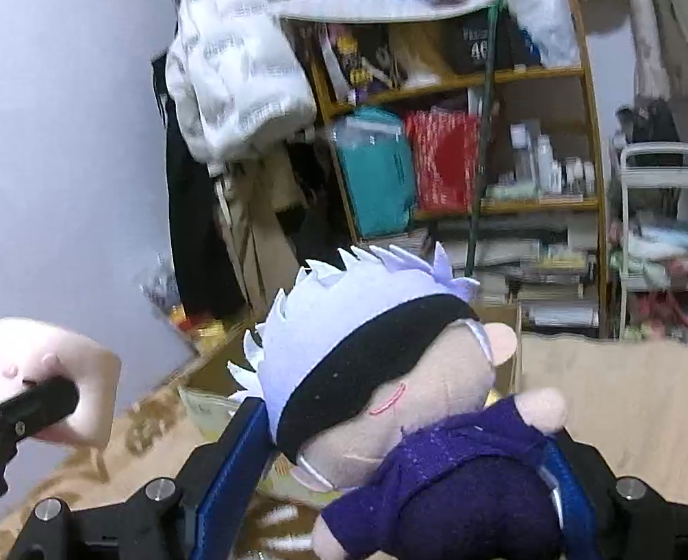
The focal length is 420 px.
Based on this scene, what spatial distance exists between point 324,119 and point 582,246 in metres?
0.763

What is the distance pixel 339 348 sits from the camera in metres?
0.099

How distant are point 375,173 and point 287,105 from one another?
0.304 m

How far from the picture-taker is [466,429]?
0.090m

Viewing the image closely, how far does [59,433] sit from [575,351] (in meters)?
0.470

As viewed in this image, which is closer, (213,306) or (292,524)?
(292,524)

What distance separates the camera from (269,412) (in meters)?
0.110

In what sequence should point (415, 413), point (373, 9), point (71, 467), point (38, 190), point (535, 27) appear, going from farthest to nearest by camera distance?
point (38, 190) > point (373, 9) > point (535, 27) > point (71, 467) > point (415, 413)

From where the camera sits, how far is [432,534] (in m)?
0.072

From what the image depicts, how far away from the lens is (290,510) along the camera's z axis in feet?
1.032

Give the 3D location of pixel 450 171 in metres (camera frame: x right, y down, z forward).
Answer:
(0.259, -0.271, 1.005)

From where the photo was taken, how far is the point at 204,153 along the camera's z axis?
1025 mm

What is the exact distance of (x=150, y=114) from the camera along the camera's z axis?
4.047 ft

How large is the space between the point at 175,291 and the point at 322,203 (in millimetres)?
526

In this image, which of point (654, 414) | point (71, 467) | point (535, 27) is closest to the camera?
point (654, 414)

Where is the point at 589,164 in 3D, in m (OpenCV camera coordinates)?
(0.605, -0.299, 0.904)

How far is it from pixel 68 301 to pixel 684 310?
70.88 inches

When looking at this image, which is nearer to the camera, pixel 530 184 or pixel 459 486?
pixel 459 486

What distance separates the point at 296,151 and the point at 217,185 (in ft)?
0.886

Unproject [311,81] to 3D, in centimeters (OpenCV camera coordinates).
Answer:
(-9.7, -52.6, 103.7)

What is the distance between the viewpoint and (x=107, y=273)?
114.9 centimetres

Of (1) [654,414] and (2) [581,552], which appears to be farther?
(1) [654,414]

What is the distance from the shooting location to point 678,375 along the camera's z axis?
319 millimetres
